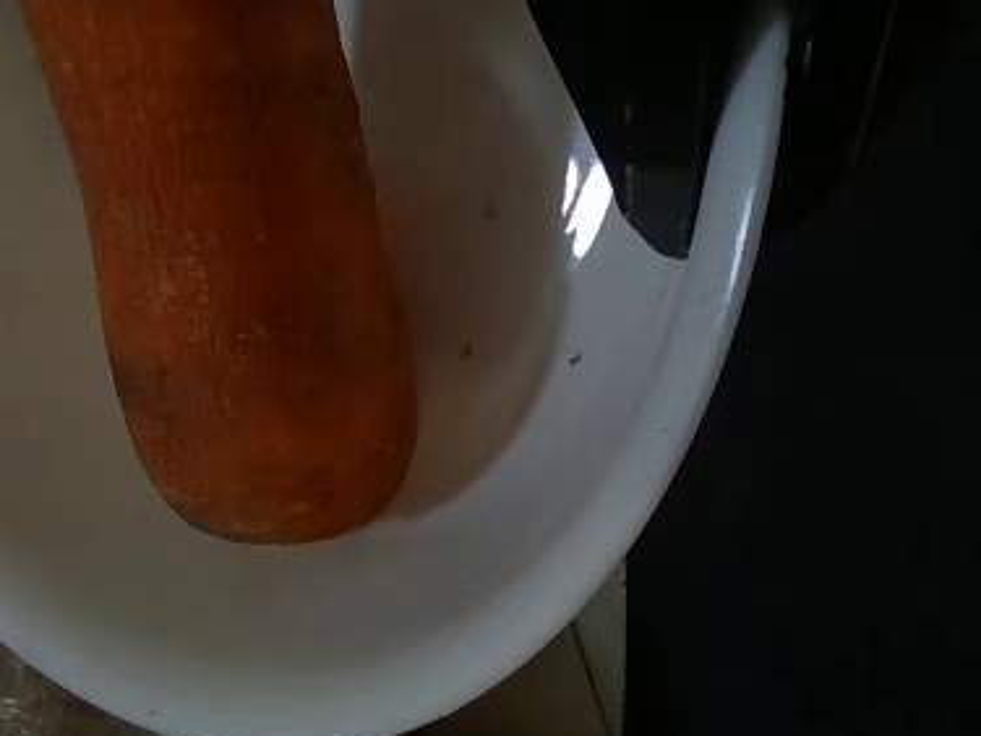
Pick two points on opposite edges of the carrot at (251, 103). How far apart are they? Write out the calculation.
Physical size ≈ 2.9 cm
Endpoints: (71, 152), (351, 77)
Size in pixels = sqrt((351 - 71)^2 + (152 - 77)^2) = 290 px
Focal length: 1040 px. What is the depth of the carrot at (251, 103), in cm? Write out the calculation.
Depth = focal length * physical size / size in pixels = 1040 * 2.9 / 290 = 10.4 cm
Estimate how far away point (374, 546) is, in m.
0.123
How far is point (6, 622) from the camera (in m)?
0.114
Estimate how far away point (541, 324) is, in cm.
12.6
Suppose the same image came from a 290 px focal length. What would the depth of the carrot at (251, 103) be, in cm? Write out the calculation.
Depth = focal length * physical size / size in pixels = 290 * 2.9 / 290 = 2.9 cm
